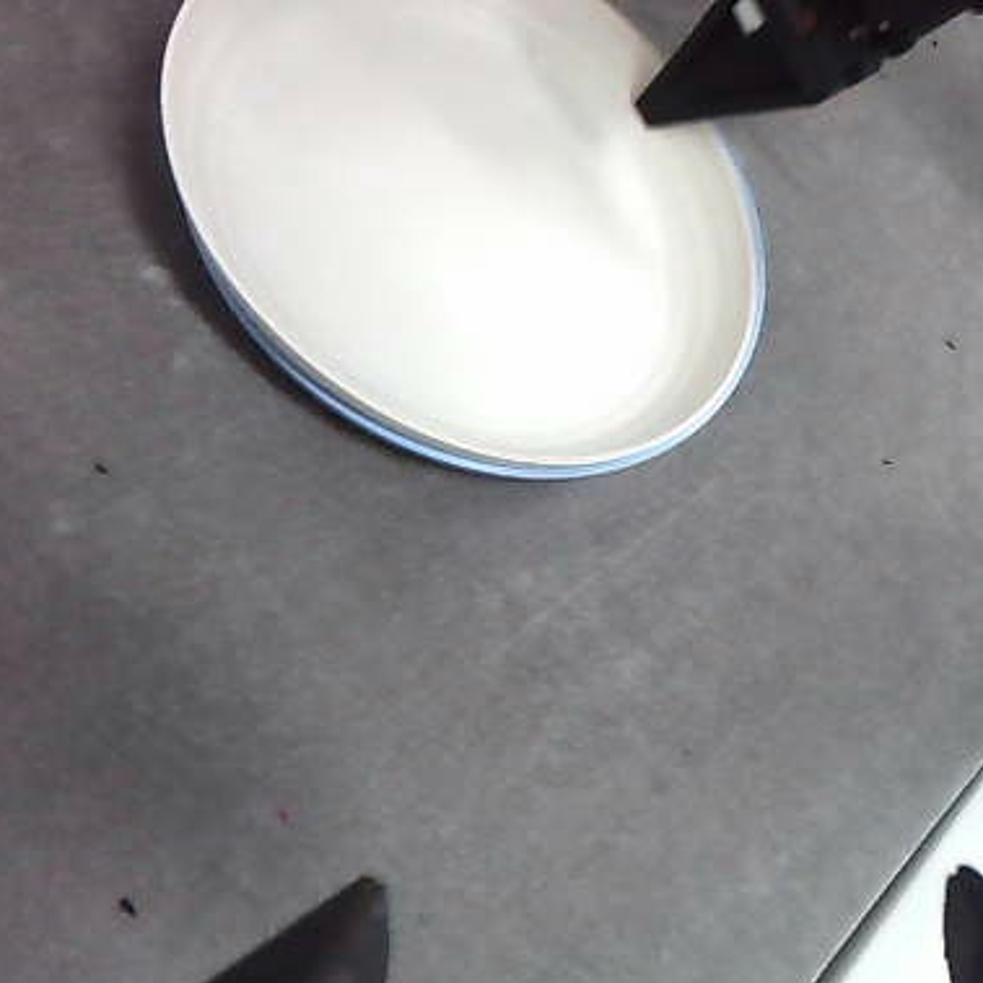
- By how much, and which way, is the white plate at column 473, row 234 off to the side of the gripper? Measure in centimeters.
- Left by 7.1 centimeters
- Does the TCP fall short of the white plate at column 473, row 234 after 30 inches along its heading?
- No
